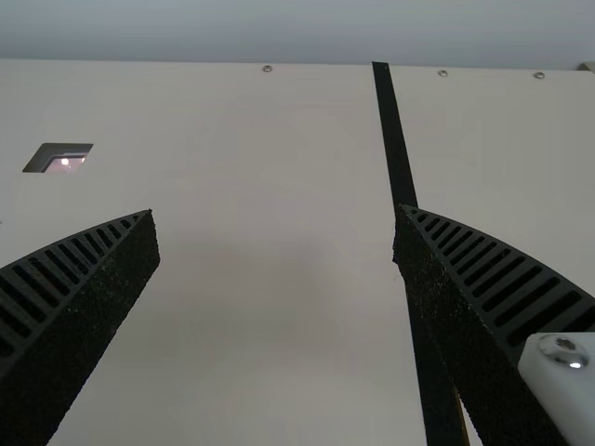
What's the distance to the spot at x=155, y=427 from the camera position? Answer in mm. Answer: Roughly 245 mm from the viewpoint.
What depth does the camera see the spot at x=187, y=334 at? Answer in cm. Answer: Looks like 28.6 cm.
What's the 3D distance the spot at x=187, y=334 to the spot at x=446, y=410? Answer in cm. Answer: Around 19.8 cm, point to point.
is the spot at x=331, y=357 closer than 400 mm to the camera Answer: Yes
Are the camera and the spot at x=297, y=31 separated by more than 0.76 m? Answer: No
